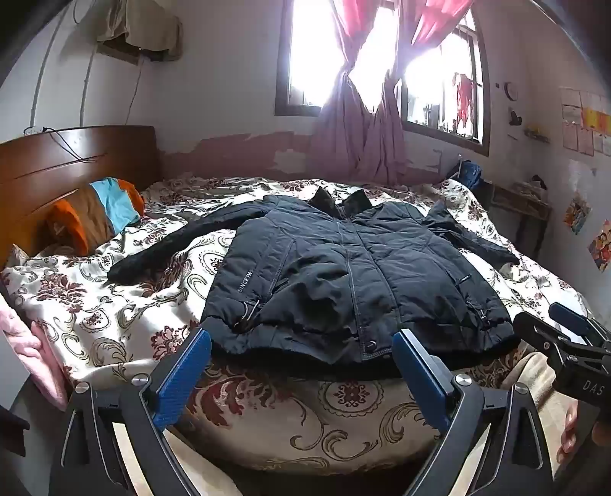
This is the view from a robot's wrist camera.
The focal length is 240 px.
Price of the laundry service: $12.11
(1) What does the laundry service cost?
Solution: The laundry service costs $12.11.
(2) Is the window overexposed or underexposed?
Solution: Overexposed
(3) Checking: how far is the dark navy padded jacket at x=343, y=275 from my camera right now? Report lengths in m.
Solution: 0.379
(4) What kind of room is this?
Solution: It looks like a bedroom.
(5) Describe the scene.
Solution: A dark padded jacket is spread out on a bed with a floral-patterned cover, in a room with pink curtains at a bright window. Black gripper arms with blue pads reach in from the bottom and right edges. A brown, orange and light blue bundle of fabric sits near the wooden headboard.
(6) How far is the dark navy padded jacket at x=343, y=275 away from point x=109, y=362? Report lengths in m.
Solution: 0.400
